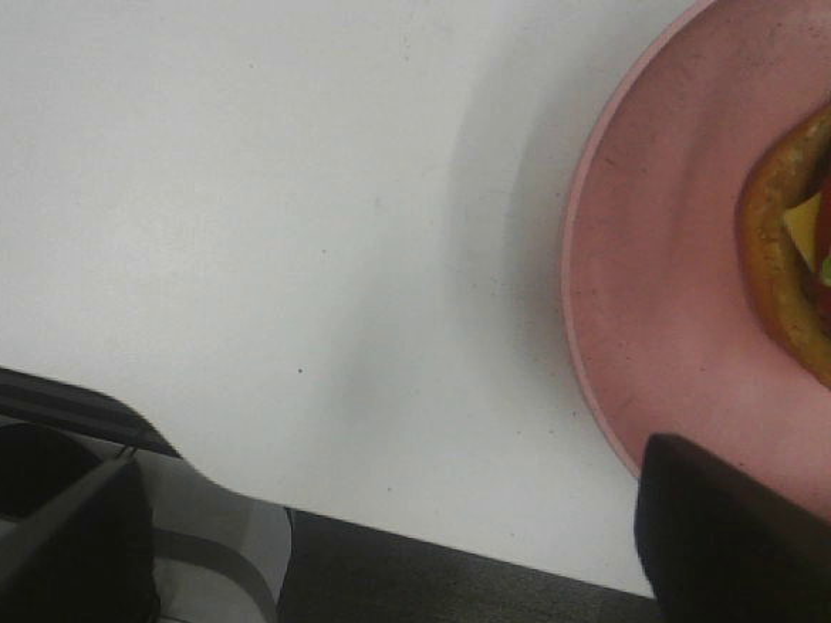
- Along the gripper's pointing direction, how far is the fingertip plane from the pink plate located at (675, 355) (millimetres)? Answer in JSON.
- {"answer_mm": 134}
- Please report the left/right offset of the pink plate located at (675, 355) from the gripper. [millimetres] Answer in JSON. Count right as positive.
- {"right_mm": 111}
